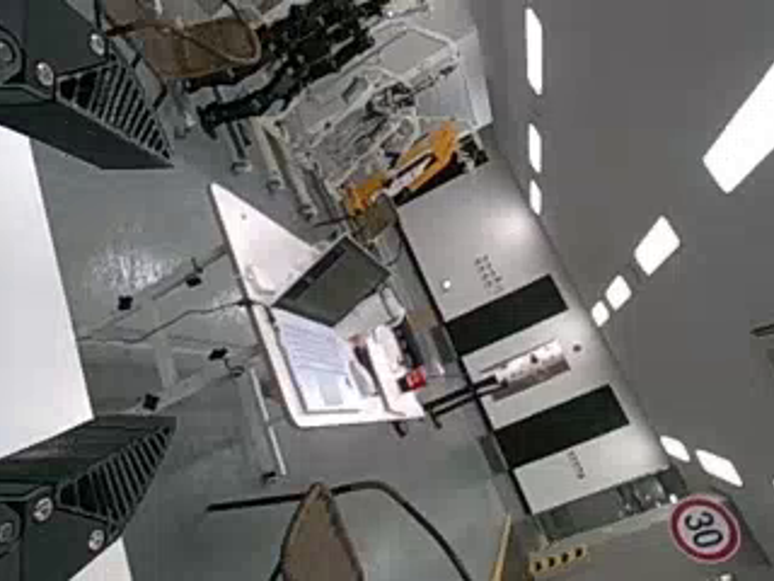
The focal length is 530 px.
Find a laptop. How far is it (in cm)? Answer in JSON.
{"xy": [334, 279], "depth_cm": 125.2}
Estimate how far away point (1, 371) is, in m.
0.427
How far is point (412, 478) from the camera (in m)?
4.215
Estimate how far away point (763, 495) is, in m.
5.231
